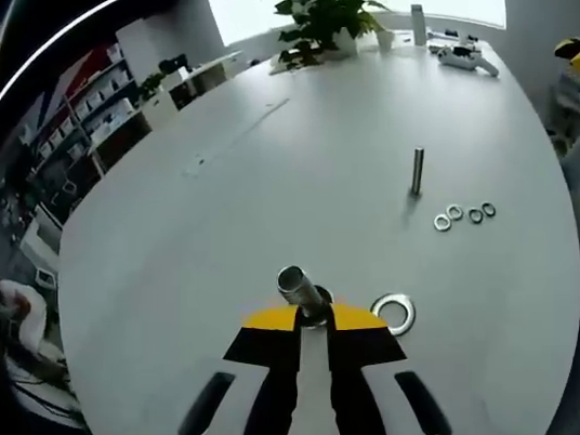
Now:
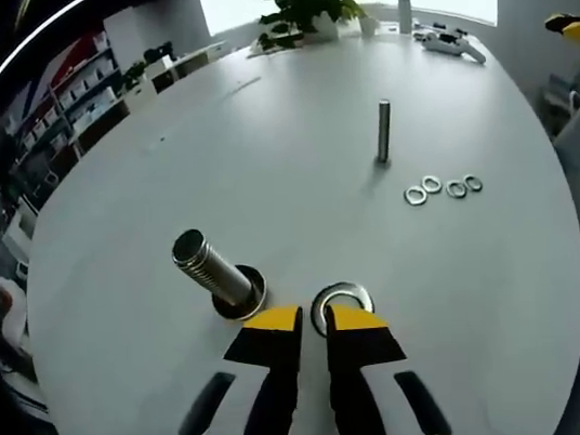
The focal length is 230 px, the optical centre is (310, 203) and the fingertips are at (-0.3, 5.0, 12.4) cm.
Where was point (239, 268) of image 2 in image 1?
[316, 289]
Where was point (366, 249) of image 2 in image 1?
[406, 268]
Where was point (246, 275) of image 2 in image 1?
[320, 293]
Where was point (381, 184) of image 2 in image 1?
[414, 213]
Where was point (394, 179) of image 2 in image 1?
[424, 207]
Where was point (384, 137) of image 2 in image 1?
[417, 175]
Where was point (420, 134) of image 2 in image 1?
[441, 159]
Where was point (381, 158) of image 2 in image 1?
[414, 191]
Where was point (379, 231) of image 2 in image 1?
[415, 253]
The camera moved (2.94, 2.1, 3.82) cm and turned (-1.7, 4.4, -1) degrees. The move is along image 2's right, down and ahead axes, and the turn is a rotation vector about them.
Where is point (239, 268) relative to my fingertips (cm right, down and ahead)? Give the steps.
Same point in image 1: (316, 289)
Lens distortion: small
Corrected for the turn = (316, 289) rotated by (1.7, -4.4, 1) degrees = (297, 281)
Shift in x = 297 − 239 = 58 px
Pixels from centre = 297 − 310 = -13 px
Depth = (focal length × move right − pixels from centre × move ahead) / shift = (230 × 2.94 − (-13) × 3.82) / 58 = (676.2 − (-49.66)) / 58 = 725.86 / 58 = 12.5 cm
Right of the camera ≈ -4.1 cm
Down from the camera ≈ 3.8 cm
From the fingertips = (right, down, depth) − fingertips = (-4.1, 3.8, 12.5) − (-0.3, 5.0, 12.4) = (-3.8, -1.2, 0.1) cm
Is that point where the fingertips would close? maybe
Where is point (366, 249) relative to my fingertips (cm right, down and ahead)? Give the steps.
Same point in image 1: (406, 268)
Lens distortion: too large to triangulate
Depth ≈ 14.6 cm
Right of the camera ≈ 3.7 cm
Down from the camera ≈ 3.0 cm
From the fingertips = (right, down, depth) − fingertips = (3.7, 3.0, 14.6) − (-0.3, 5.0, 12.4) = (4.0, -2.0, 2.2) cm
Is that point where the fingertips would close? no
